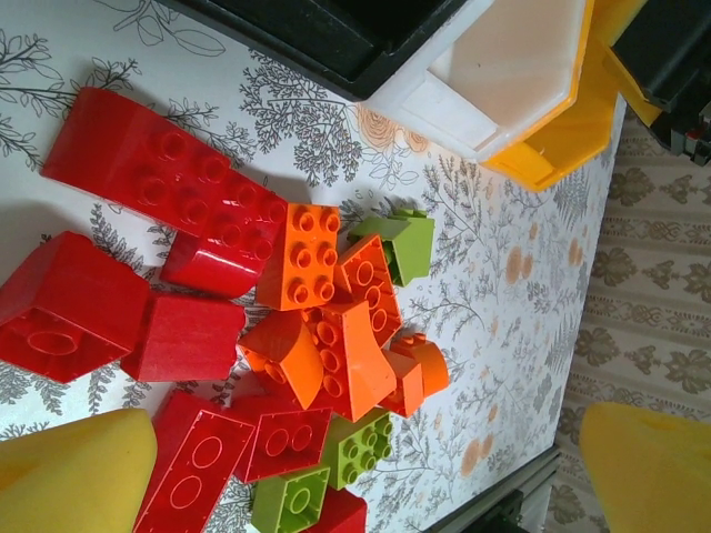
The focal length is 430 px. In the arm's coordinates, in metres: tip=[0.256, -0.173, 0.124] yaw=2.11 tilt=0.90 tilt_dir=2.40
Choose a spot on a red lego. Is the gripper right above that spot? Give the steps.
Red lego: at (72, 302)
Spot straight below the gripper: (159, 329)
Gap right in the image ≈ -0.028 m
Gap up in the image ≈ 0.019 m
Image right, in the arm's axes = (cos(yaw), sin(yaw)) = (cos(2.11), sin(2.11)) = (-0.513, 0.858)
Image up, in the arm's axes = (-sin(yaw), cos(yaw)) = (-0.858, -0.513)
Move = gap right · image right + gap up · image up = -0.028 · (-0.513, 0.858) + 0.019 · (-0.858, -0.513) = (-0.002, -0.034) m
New position = tip + move = (0.256, -0.173) + (-0.002, -0.034) = (0.254, -0.207) m
Distance to move = √((-0.002)² + (-0.034)²) = 0.034 m
Lined up (within 0.02 m)? 0.034 ≥ 0.02, so no
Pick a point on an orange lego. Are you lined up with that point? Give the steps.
Orange lego: at (297, 278)
Spot straight below the gripper: (159, 329)
Gap right in the image ≈ 0.062 m
Gap up in the image ≈ 0.007 m
Image right, in the arm's axes = (cos(yaw), sin(yaw)) = (cos(2.11), sin(2.11)) = (-0.513, 0.858)
Image up, in the arm's axes = (-sin(yaw), cos(yaw)) = (-0.858, -0.513)
Move = gap right · image right + gap up · image up = 0.062 · (-0.513, 0.858) + 0.007 · (-0.858, -0.513) = (-0.038, 0.050) m
New position = tip + move = (0.256, -0.173) + (-0.038, 0.050) = (0.218, -0.123) m
Distance to move = √((-0.038)² + 0.050²) = 0.063 m
Lined up (within 0.02 m)? 0.063 ≥ 0.02, so no
